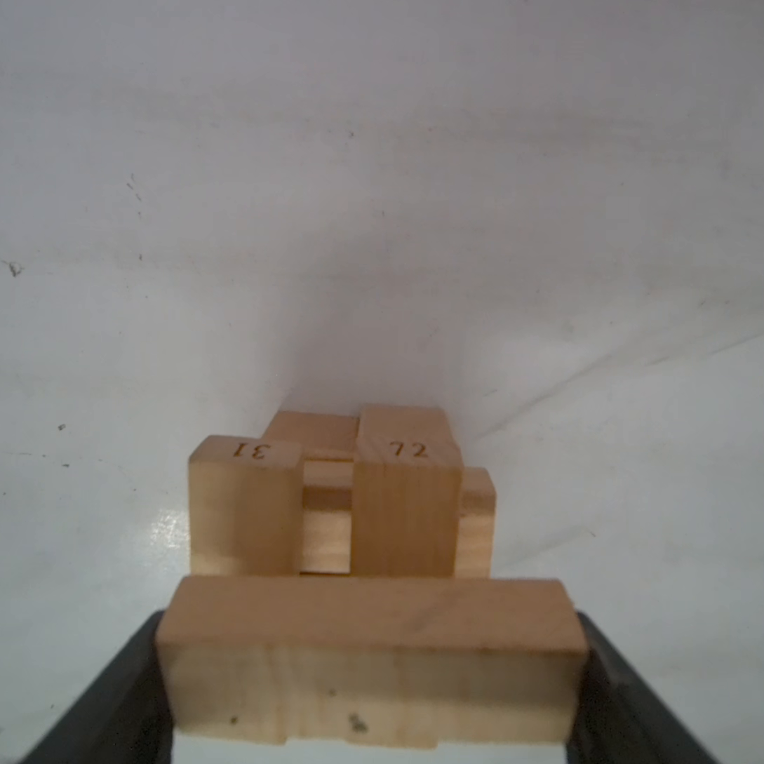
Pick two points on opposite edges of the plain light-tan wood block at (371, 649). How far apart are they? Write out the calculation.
Physical span ≈ 2.9 cm
Edge pixels: (370, 744), (372, 578)
Span in the image = √((372 − 370)² + (744 − 578)²) = 166 px
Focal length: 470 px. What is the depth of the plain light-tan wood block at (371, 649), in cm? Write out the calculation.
Distance from the camera = focal length × physical span / span in the image = 470 × 2.9 / 166 = 8.2 cm
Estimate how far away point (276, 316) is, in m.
0.156
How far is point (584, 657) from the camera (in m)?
0.080
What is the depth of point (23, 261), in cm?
15.5
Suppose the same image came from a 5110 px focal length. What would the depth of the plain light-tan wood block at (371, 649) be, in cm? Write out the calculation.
Distance from the camera = focal length × physical span / span in the image = 5110 × 2.9 / 166 = 89.3 cm
